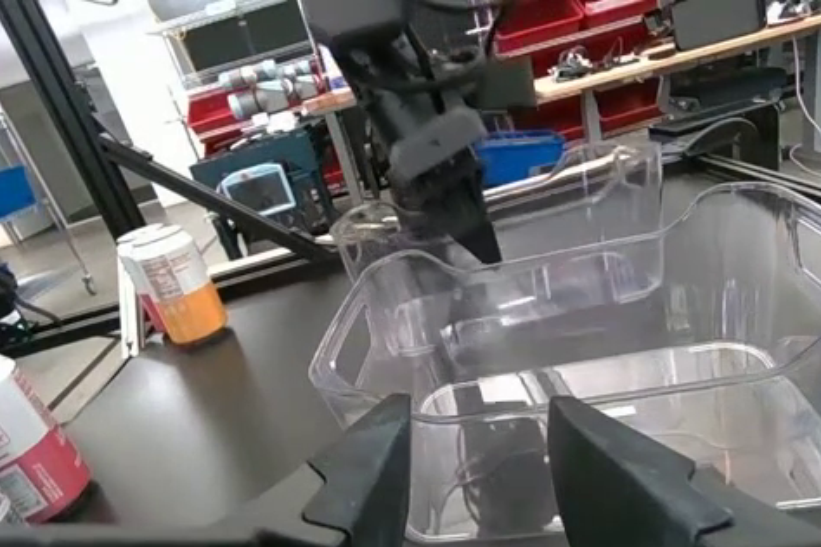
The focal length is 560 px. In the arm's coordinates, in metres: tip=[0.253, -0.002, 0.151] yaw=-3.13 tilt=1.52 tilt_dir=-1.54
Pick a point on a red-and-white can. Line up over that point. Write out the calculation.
Red-and-white can: pixel (2, 435)
Where the gripper would land: below the image
Error right in the image ≈ -0.314 m
Error up in the image ≈ 0.201 m
Image right, in the arm's axes = (cos(yaw), sin(yaw)) = (cos(-3.13), sin(-3.13)) = (-1.000, -0.012)
Image up, in the arm's axes = (-sin(yaw), cos(yaw)) = (0.012, -1.000)
Move = error right × image right + error up × image up = -0.314 × (-1.000, -0.012) + 0.201 × (0.012, -1.000) = (0.316, -0.197) m
New position = tip + move = (0.253, -0.002) + (0.316, -0.197) = (0.569, -0.199) m
Distance to move = √(0.316² + (-0.197)²) = 0.372 m
Already lined up (within 0.02 m)? 0.372 ≥ 0.02, so no
